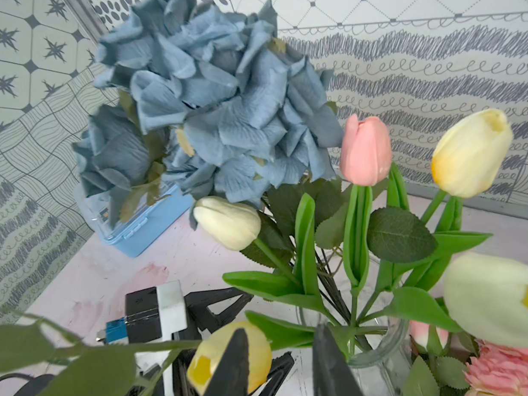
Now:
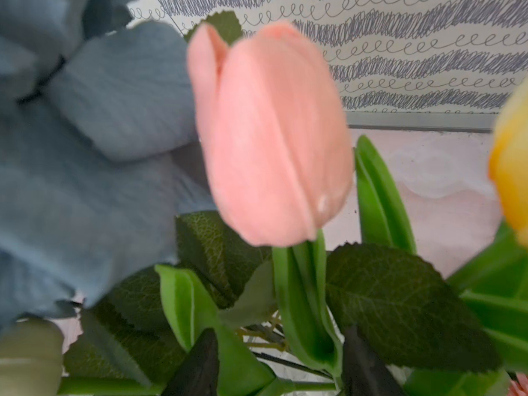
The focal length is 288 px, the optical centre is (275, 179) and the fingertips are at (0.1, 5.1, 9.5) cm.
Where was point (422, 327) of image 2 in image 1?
[407, 243]
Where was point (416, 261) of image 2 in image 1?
[408, 214]
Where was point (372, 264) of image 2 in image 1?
[390, 216]
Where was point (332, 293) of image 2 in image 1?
[369, 232]
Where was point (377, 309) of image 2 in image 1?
[387, 238]
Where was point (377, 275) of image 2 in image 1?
[391, 221]
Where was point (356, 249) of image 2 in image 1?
[383, 210]
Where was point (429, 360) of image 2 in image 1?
[409, 258]
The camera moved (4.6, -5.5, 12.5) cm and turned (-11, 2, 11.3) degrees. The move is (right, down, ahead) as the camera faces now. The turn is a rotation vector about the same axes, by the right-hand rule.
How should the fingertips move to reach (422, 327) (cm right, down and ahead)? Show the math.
Match in image 1: (407, 243)
Lens distortion: small
Corrected for the turn = (407, 243) rotated by (11, -2, -11.3) degrees = (397, 161)
Disparity in y = 161 - 327 = -166 px
Pixels from centre = 161 - 179 = -18 px
Depth = (focal length · move down - pixels from centre · move ahead) / disparity = (288 · (-5.5) - (-18) · 12.5) / (-166) = (-1584 - (-225)) / (-166) = -1359 / (-166) = 8.2 cm
Right of the camera ≈ 4.2 cm
Down from the camera ≈ 3.9 cm
Offset = (right, down, depth) - fingertips = (4.2, 3.9, 8.2) - (0.1, 5.1, 9.5) = (4.1, -1.2, -1.3) cm
Between the fingers? maybe
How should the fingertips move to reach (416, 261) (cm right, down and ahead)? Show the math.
Match in image 1: (408, 214)
Lens distortion: small
Corrected for the turn = (408, 214) rotated by (11, -2, -11.3) degrees = (395, 133)
Disparity in y = 133 - 261 = -128 px
Pixels from centre = 133 - 179 = -46 px
Depth = (focal length · move down - pixels from centre · move ahead) / disparity = (288 · (-5.5) - (-46) · 12.5) / (-128) = (-1584 - (-575)) / (-128) = -1009 / (-128) = 7.9 cm
Right of the camera = (x - centre x) · depth / focal length = (416 - 275) · 7.9 / 288 = 3.9 cm
Down from the camera = (y - centre y) · depth / focal length = (261 - 179) · 7.9 / 288 = 2.2 cm
Offset = (right, down, depth) - fingertips = (3.9, 2.2, 7.9) - (0.1, 5.1, 9.5) = (3.8, -2.9, -1.6) cm
Between the fingers? no
